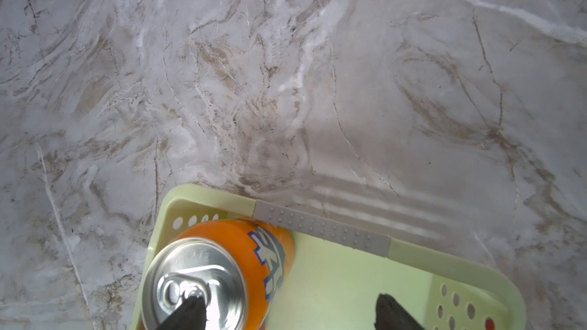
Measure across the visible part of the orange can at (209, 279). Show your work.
Actual size ≈ 6.2 cm
Endpoints: (158, 253), (267, 310)
Size in pixels = √((267 - 158)² + (310 - 253)²) = 123 px
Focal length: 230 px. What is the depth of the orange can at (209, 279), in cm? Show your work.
Distance = focal length × actual size / size in pixels = 230 × 6.2 / 123 = 11.6 cm
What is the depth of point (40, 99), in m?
0.297
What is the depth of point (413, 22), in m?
0.213
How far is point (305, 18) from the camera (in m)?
0.235
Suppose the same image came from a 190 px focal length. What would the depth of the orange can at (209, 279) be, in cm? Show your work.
Distance = focal length × actual size / size in pixels = 190 × 6.2 / 123 = 9.6 cm
